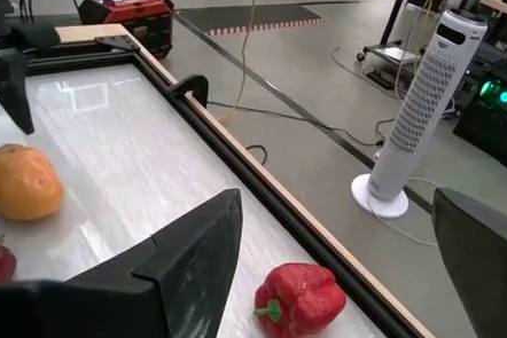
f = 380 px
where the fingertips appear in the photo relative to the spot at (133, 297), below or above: above
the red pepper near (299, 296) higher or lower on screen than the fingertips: lower
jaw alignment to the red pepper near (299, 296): 1 inch left / 7 inches down
